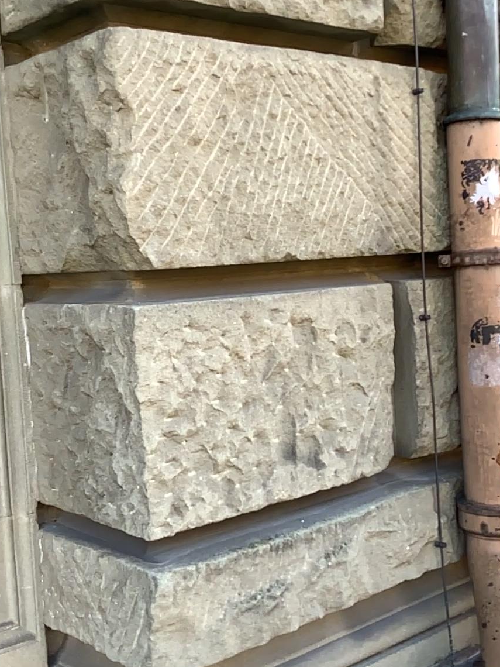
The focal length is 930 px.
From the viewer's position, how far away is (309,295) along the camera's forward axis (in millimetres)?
1991

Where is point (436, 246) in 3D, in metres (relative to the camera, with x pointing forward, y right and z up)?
(2.28, 0.46, 0.22)

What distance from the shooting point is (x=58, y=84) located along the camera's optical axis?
1.89m

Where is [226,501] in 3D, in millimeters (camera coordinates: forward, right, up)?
(1866, -48, -335)

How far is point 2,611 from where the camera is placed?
6.82 feet

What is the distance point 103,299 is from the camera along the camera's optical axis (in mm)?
1841

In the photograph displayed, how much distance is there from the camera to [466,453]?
2.25 metres

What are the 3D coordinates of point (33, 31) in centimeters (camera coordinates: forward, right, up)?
(190, -44, 62)

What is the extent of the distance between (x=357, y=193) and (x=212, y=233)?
42cm

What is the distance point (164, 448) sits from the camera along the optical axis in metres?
1.77

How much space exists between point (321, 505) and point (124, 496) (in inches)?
19.4

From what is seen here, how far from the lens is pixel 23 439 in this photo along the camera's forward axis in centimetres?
206

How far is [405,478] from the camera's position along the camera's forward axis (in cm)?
222

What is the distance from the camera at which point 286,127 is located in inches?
76.5

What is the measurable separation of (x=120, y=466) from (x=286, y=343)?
43cm
